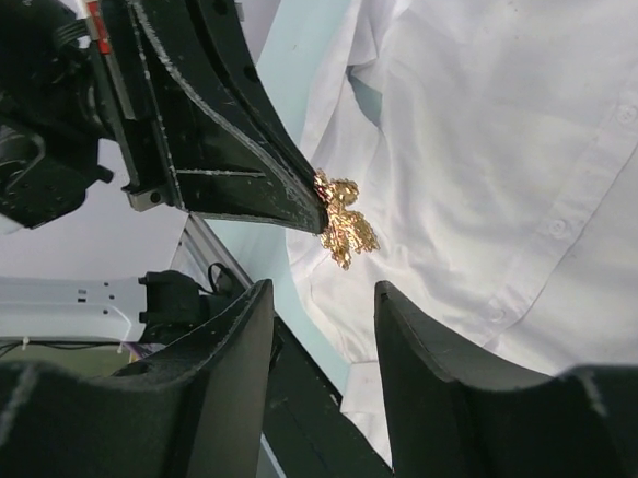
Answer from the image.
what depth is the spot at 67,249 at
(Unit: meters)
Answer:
0.738 m
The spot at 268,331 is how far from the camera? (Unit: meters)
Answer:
0.128 m
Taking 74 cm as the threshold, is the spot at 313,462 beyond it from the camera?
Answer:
No
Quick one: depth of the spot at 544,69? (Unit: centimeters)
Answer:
32.3 cm
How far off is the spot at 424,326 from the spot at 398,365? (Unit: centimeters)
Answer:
1.2 cm
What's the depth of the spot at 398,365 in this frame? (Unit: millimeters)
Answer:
92 mm
